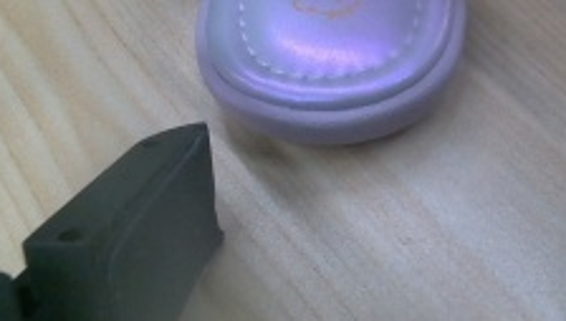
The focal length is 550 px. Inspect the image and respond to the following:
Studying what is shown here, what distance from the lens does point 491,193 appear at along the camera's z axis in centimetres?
10.0

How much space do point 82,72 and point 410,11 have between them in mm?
73

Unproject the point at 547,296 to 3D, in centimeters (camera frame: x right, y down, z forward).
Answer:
(4.6, 2.4, 9.0)

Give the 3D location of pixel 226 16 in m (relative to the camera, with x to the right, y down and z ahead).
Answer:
(-0.011, -0.028, 0.109)

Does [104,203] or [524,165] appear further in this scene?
[524,165]

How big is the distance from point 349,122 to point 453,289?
34mm

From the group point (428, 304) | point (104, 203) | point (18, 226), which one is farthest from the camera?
point (18, 226)

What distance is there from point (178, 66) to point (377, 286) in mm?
64

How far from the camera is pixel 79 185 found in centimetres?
11.6

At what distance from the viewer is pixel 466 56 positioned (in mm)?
114

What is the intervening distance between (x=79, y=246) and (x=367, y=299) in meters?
0.05

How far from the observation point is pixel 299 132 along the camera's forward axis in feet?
0.33

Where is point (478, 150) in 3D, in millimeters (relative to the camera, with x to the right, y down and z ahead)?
(39, -2, 104)

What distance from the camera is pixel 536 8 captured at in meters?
0.12

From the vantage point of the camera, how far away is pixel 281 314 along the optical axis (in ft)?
0.32

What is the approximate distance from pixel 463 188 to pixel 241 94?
0.04 meters

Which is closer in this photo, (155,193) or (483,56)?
(155,193)

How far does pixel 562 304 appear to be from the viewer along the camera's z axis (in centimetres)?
8.9

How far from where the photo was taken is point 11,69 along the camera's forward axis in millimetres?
132

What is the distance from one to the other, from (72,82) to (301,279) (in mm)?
68

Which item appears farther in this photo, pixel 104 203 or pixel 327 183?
pixel 327 183

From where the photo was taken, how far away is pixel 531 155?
3.99 inches

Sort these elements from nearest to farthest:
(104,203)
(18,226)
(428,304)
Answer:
(104,203) < (428,304) < (18,226)
